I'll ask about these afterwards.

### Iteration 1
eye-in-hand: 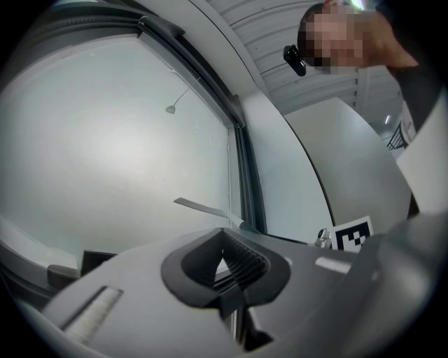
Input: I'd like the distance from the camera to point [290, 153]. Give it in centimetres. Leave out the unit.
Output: 44.3
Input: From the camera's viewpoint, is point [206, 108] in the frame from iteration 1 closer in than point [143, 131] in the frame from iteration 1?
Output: no
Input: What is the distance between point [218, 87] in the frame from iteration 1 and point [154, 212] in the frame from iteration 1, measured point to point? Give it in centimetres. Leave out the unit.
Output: 60.2

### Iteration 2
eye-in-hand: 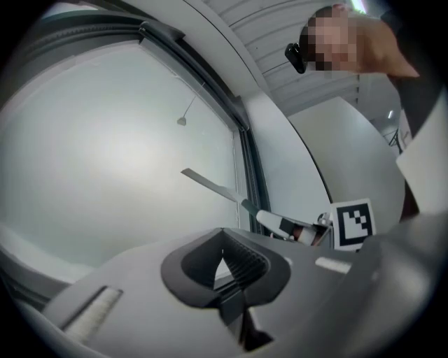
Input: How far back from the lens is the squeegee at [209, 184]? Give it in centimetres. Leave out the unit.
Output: 26.1
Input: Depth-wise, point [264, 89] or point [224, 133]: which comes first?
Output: point [224, 133]
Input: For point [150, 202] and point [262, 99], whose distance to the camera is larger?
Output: point [262, 99]

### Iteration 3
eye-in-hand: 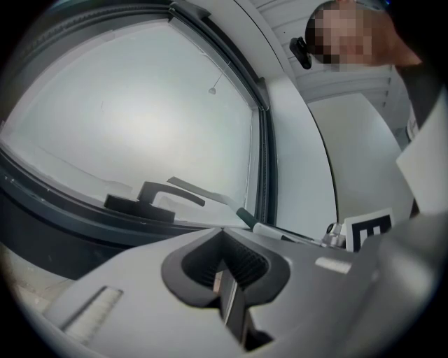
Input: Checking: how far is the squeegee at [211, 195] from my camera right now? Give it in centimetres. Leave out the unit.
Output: 24.4

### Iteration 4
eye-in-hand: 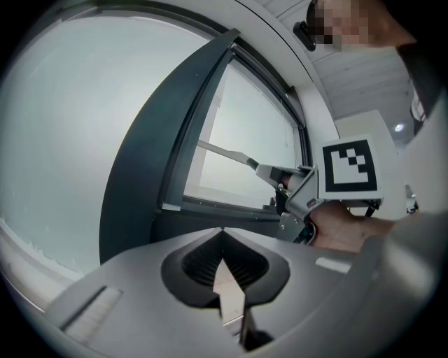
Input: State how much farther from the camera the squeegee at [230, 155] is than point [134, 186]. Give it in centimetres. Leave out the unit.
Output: 17.9
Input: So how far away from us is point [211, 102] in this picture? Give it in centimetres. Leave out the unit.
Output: 23.2
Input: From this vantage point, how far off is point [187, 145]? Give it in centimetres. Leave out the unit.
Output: 19.0
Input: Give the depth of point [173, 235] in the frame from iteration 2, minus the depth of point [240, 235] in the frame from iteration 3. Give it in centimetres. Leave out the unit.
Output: 10.3
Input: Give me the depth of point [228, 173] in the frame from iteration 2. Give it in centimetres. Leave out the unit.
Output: 46.3
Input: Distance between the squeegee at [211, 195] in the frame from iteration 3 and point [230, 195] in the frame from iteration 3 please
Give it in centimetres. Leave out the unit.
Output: 14.0
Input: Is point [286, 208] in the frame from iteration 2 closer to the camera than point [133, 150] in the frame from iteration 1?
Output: no
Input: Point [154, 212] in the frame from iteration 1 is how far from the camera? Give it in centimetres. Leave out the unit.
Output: 17.9
